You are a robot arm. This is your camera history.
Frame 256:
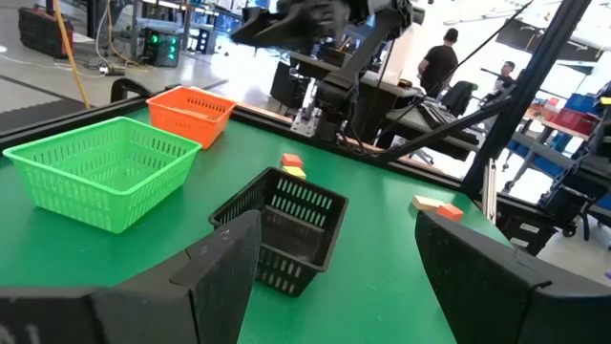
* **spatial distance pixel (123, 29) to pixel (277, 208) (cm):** 461
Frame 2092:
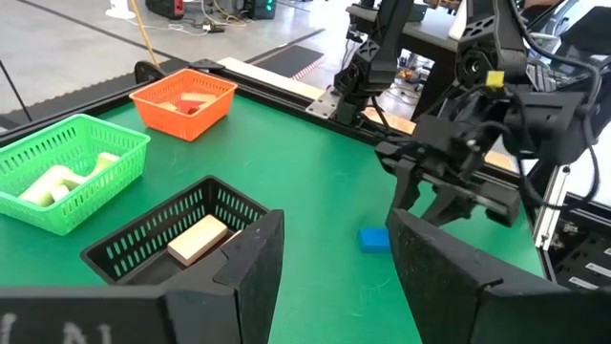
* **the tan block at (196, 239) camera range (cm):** 34
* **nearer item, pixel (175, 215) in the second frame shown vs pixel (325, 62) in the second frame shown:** pixel (175, 215) in the second frame shown
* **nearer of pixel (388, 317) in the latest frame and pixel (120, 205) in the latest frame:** pixel (388, 317) in the latest frame
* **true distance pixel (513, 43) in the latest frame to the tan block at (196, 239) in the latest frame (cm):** 42
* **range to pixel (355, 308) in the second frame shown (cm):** 33
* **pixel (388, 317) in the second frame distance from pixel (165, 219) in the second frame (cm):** 26
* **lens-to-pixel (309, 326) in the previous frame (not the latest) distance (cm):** 27
